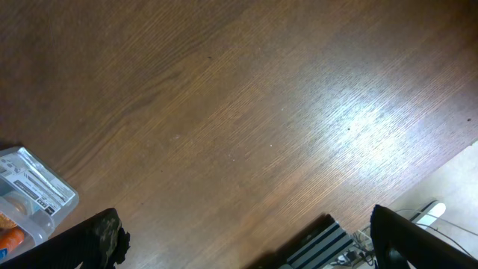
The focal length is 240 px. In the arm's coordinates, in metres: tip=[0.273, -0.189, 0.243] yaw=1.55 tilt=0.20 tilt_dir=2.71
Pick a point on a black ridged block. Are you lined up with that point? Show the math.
Black ridged block: at (323, 240)
Where the gripper would land: (223, 114)
Gap right in the picture ≈ 0.159 m
Gap up in the picture ≈ -0.207 m
Picture right, in the arm's axes = (cos(yaw), sin(yaw)) = (cos(1.55), sin(1.55)) = (0.021, 1.000)
Picture up, in the arm's axes = (-sin(yaw), cos(yaw)) = (-1.000, 0.021)
Move = gap right × picture right + gap up × picture up = 0.159 × (0.021, 1.000) + (-0.207) × (-1.000, 0.021) = (0.210, 0.155) m
Target = tip + move = (0.273, -0.189) + (0.210, 0.155) = (0.483, -0.034) m
Length of the move = √(0.210² + 0.155²) = 0.261 m
Lined up (within 0.02 m)? 0.261 ≥ 0.02, so no
